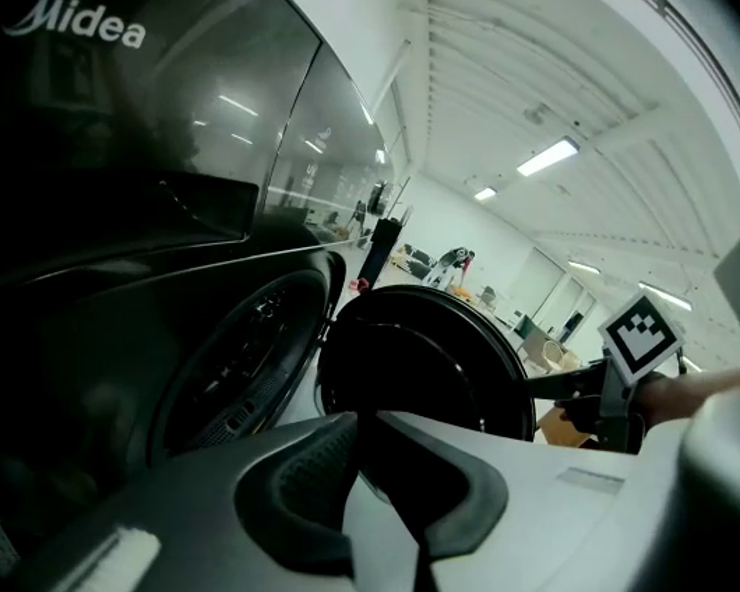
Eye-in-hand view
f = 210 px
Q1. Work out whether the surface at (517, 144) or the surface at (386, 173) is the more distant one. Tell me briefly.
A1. My answer is the surface at (517, 144).

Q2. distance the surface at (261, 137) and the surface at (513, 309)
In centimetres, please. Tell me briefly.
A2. The distance is about 644.6 cm.

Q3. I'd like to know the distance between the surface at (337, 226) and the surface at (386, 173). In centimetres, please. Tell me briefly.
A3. Just about 16.7 cm.

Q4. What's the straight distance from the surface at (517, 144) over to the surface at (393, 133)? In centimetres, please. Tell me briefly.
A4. They're about 172.5 cm apart.

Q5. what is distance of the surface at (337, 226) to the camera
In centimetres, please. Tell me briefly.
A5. It's roughly 23.3 cm from the lens.

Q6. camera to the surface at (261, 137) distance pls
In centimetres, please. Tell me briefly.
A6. 8.4 cm or so.

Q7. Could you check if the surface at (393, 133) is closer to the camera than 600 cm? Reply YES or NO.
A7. YES

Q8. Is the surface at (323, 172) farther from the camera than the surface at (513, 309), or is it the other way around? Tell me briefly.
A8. Looks like the surface at (513, 309).

